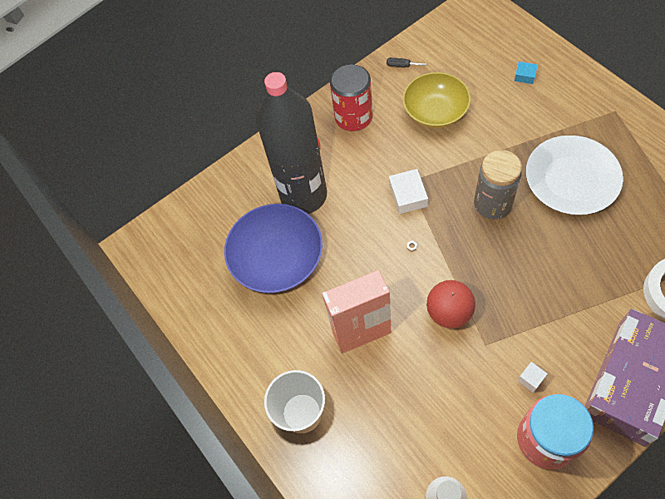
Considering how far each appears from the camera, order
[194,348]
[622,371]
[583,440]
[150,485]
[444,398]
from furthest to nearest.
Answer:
1. [150,485]
2. [194,348]
3. [444,398]
4. [622,371]
5. [583,440]

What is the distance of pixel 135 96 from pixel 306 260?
4.893 feet

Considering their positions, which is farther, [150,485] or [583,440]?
[150,485]

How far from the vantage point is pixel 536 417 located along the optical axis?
912 millimetres

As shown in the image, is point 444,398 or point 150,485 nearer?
point 444,398

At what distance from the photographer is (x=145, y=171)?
2.23m

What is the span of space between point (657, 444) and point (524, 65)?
41.26 inches

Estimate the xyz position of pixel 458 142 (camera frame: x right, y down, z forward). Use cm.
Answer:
(23.5, -19.9, 125.1)

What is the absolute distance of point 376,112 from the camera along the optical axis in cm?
129.9

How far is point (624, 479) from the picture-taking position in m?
1.67

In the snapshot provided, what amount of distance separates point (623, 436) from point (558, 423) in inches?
6.18

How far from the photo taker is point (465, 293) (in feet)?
3.42

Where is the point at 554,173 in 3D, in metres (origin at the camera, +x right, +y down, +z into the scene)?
(0.397, -0.136, 1.196)

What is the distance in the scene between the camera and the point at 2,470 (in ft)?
6.00

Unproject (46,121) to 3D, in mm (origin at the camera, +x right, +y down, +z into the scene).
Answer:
(-1010, -450, 2364)

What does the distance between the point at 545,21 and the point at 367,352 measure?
1745mm

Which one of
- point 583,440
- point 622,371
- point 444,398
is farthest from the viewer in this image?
point 444,398

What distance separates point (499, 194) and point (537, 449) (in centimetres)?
40.2

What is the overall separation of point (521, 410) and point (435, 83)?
634 millimetres

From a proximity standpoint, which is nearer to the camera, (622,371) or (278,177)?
(622,371)

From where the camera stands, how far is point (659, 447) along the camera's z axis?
5.580 ft

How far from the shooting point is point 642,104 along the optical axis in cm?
125.1

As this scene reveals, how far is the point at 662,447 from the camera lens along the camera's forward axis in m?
1.70
